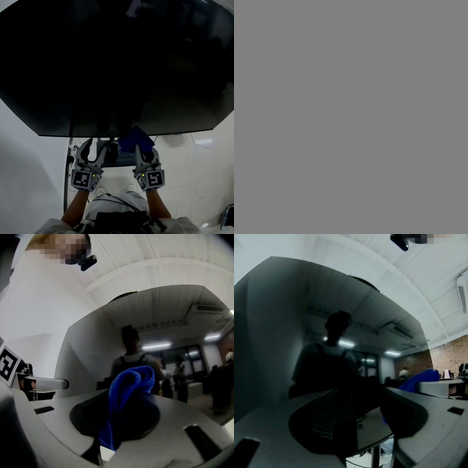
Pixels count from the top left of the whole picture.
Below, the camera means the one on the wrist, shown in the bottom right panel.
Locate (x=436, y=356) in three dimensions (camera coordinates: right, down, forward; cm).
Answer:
(435.7, 34.4, 303.7)

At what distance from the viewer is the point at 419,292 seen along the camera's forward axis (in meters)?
1.219

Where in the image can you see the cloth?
[420, 378]

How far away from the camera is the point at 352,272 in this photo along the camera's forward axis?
3.918 feet

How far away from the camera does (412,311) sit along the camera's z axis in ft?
6.206

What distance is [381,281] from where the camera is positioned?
131.1cm

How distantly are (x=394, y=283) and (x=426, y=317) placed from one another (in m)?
1.744

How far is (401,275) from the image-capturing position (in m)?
0.987

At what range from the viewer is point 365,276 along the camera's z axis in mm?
1248

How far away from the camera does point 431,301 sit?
140.6cm

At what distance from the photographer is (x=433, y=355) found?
10.439ft

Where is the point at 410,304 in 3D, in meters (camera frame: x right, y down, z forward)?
(1.535, -1.235, 1.689)

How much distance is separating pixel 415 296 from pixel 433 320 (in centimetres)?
146.5
